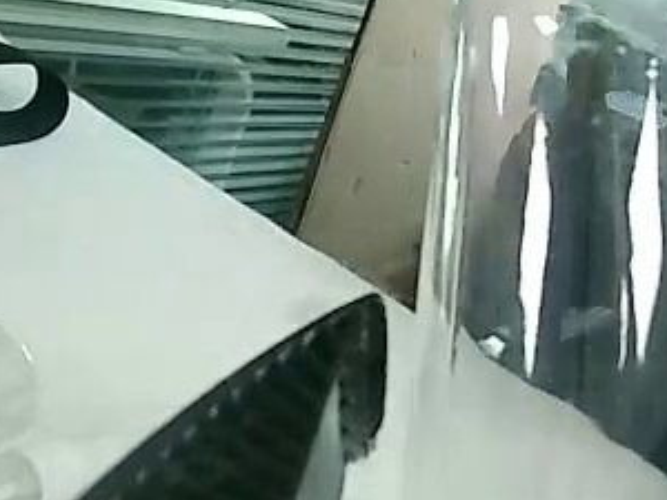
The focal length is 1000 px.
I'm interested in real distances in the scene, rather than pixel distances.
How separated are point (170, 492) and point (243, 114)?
138.2 centimetres

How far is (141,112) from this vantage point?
4.337 ft

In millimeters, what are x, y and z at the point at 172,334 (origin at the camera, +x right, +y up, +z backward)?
(-71, -37, -470)

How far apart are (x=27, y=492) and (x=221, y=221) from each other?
27.9cm

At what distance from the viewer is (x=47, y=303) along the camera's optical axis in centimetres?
45.6

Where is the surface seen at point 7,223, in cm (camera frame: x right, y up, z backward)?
(-15.4, 1.4, -50.9)

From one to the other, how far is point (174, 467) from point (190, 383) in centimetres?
34.3

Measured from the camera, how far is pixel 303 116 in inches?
61.07

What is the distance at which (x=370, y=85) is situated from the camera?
61.47 inches

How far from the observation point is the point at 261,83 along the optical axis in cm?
144.9

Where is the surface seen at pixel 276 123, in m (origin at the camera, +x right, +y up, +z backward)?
(-0.085, 0.190, -1.516)

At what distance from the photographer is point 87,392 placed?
1.329ft

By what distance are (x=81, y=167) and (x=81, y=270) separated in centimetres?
12.1

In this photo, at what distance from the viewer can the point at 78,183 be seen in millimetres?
579

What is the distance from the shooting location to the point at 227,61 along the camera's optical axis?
54.38 inches

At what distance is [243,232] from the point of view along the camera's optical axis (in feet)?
1.964

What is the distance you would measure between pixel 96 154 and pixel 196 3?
0.720m
